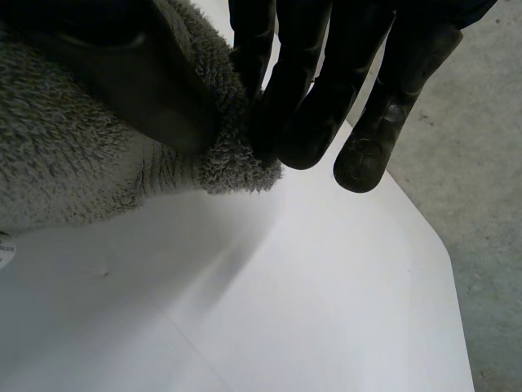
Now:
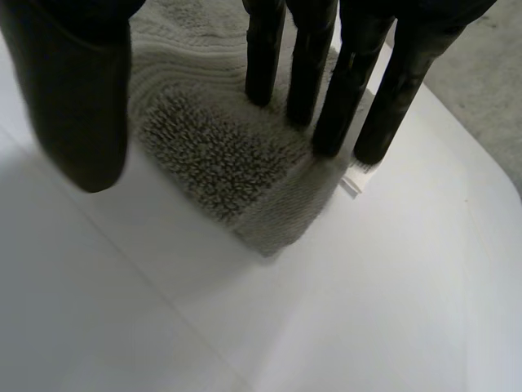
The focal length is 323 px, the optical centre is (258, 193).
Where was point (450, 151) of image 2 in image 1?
[398, 224]
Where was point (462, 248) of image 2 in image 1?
[406, 313]
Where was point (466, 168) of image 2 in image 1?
[410, 238]
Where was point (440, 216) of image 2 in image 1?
[390, 287]
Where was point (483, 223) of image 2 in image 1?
[422, 288]
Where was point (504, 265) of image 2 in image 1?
[436, 325]
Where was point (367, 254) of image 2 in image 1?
[341, 326]
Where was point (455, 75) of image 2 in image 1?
[402, 156]
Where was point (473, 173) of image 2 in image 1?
[415, 242]
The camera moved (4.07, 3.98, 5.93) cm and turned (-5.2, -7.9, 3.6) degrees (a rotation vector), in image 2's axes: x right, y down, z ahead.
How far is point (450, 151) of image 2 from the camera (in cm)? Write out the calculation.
Same point in image 1: (398, 224)
Lens distortion: small
Corrected for the turn = (398, 224) rotated by (5.2, 7.9, -3.6) degrees = (455, 185)
Parallax in y = 185 − 151 = 34 px
Pixels from centre = 185 − 193 = -8 px
Depth = (focal length × move down − pixels from centre × move ahead) / parallax = (323 × 3.98 − (-8) × 5.93) / 34 = (1285.54 − (-47.44)) / 34 = 1332.98 / 34 = 39.2 cm
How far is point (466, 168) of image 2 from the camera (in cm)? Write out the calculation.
Same point in image 1: (410, 238)
Lens distortion: small
Corrected for the turn = (410, 238) rotated by (5.2, 7.9, -3.6) degrees = (469, 199)
Parallax in y = 199 − 168 = 31 px
Pixels from centre = 199 − 193 = 6 px
Depth = (focal length × move down − pixels from centre × move ahead) / parallax = (323 × 3.98 − 6 × 5.93) / 31 = (1285.54 − 35.58) / 31 = 1249.96 / 31 = 40.3 cm
